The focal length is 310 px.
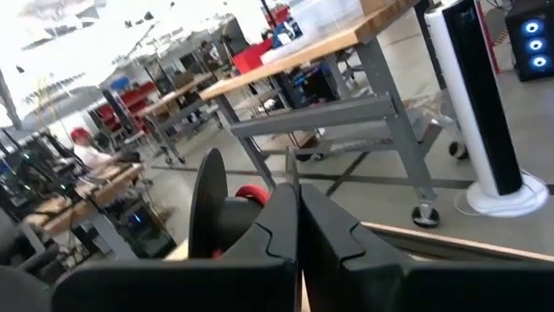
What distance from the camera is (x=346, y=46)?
3.722ft

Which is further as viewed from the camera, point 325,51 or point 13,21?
point 13,21

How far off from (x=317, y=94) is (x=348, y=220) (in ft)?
10.726

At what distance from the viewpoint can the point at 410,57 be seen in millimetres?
3807

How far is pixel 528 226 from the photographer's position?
4.111 ft

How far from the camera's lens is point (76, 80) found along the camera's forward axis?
454.4 cm

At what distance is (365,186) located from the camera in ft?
6.744

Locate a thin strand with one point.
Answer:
(290,164)

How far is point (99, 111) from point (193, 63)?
1691mm

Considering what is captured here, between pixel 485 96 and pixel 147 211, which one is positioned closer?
pixel 485 96

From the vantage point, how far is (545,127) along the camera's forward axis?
1697 millimetres

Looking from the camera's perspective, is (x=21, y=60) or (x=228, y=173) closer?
(x=228, y=173)

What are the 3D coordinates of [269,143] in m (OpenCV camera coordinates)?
(-0.053, -0.093, 2.192)

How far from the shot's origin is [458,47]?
115.7 centimetres

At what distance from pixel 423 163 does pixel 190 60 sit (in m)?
4.648

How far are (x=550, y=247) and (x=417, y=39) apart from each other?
371.7 centimetres

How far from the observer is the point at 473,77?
120.7 cm

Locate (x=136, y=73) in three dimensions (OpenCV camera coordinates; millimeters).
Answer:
(-2340, -1366, 5014)
